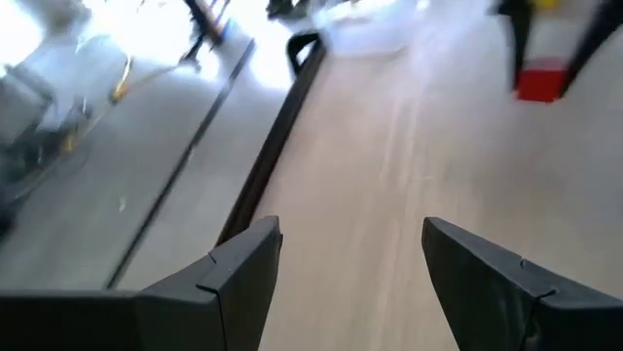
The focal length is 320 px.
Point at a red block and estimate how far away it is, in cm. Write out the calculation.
Pixel: (541, 76)
Opposite edges: (539, 100), (543, 59)
Span in the image = sqrt((543 - 539)^2 + (100 - 59)^2) = 41 px
True span: about 3.5 cm
Depth = focal length * true span / span in the image = 320 * 3.5 / 41 = 27.3 cm
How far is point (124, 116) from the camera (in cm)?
240.9
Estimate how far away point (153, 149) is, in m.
2.049
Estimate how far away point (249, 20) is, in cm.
266.6
